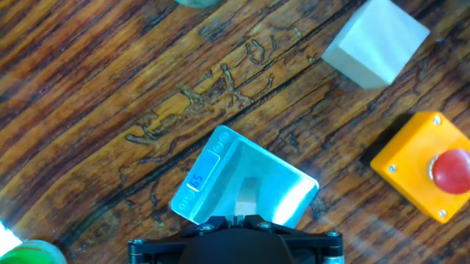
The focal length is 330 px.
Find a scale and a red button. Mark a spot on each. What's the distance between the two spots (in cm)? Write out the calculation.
Scale: at (240, 182), depth: about 34.5 cm
Red button: at (451, 167), depth: about 26.8 cm
Difference in the image plane: about 17.1 cm
Depth difference = 34.5 - 26.8 = 7.7 cm
Distance = sqrt(difference in the image plane^2 + depth difference^2) = sqrt(17.1^2 + 7.7^2) = 18.8 cm
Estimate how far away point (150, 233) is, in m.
0.36
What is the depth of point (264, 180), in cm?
34.5
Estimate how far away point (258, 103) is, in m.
0.35
